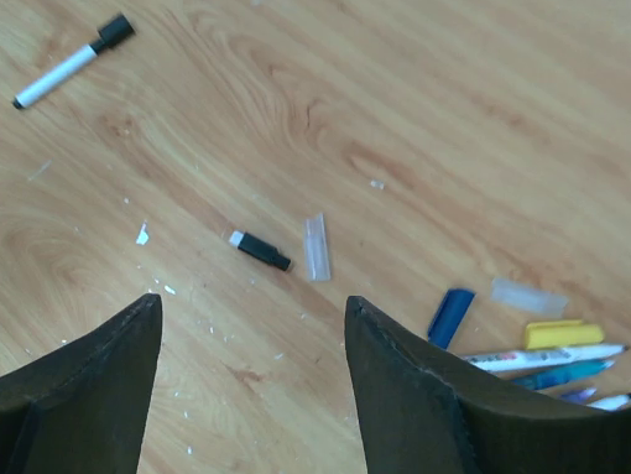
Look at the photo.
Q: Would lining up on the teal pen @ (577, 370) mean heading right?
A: Yes
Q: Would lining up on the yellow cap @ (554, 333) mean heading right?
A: Yes
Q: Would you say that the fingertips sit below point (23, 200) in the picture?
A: Yes.
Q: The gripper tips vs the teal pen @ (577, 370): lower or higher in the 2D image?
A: In the 2D image, the gripper tips appear higher than the teal pen @ (577, 370).
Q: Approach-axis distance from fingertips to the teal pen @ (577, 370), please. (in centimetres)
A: The teal pen @ (577, 370) lies ahead of the gripper tips, along the gripper axis, by 4.0 cm.
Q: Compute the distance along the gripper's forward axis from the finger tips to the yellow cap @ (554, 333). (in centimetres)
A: For the fingertips to be even with the yellow cap @ (554, 333), the arm must advance 5.8 cm.
